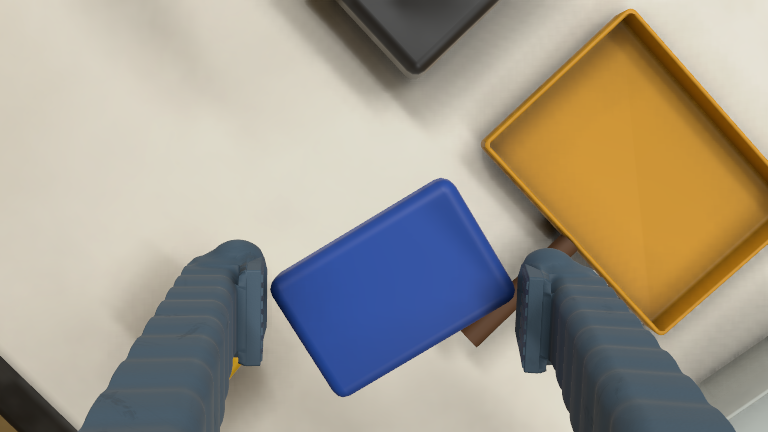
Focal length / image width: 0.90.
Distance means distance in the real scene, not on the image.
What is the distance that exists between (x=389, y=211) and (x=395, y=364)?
64 millimetres

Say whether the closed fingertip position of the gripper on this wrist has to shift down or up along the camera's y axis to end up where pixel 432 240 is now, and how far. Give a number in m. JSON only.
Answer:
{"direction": "up", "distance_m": 0.027}

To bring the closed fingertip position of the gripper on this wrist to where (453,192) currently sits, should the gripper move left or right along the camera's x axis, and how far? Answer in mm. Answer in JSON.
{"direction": "right", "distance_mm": 25}

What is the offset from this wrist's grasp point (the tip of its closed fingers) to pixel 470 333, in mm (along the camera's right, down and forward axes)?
(54, 41, 163)

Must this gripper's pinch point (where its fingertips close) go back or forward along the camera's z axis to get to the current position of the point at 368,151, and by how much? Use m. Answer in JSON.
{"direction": "forward", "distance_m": 0.184}

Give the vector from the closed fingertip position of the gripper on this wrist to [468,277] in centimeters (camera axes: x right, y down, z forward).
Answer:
(3.1, -1.1, -1.2)

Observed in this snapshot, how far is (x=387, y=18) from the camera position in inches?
16.74

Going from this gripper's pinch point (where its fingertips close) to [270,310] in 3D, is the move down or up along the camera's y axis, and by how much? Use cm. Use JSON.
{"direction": "down", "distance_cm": 3.1}

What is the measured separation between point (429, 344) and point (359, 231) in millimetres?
56

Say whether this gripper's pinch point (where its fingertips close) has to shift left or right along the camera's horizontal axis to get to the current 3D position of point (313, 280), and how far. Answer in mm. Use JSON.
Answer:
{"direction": "left", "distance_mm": 33}

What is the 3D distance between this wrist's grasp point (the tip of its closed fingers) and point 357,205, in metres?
0.194

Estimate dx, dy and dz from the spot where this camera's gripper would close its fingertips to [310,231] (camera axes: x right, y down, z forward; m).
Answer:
(-0.055, -0.026, 0.190)

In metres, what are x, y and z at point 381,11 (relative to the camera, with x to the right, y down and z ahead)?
(-0.002, -0.125, 0.425)

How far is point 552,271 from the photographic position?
28.2 centimetres

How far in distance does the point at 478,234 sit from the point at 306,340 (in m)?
0.084

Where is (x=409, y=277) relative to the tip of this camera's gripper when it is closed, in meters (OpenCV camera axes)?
(0.007, -0.011, -0.013)

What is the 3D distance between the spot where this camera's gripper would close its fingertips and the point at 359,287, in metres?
0.020

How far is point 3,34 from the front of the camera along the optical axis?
47.6cm

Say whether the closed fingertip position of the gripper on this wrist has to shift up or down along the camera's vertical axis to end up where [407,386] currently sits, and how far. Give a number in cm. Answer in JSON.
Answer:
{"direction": "down", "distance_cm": 8.6}

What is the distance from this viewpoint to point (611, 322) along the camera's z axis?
213 millimetres
